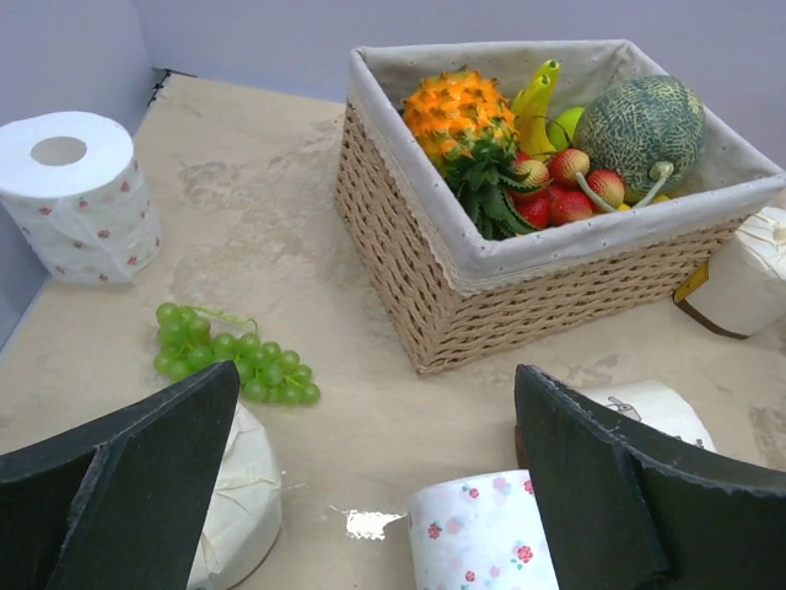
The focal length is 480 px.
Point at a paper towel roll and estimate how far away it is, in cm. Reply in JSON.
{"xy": [75, 193], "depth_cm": 36.5}
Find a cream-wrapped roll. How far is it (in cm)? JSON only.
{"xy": [241, 527], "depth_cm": 26.0}
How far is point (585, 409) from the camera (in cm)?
10.4
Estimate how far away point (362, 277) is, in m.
0.511
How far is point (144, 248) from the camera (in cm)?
45.5
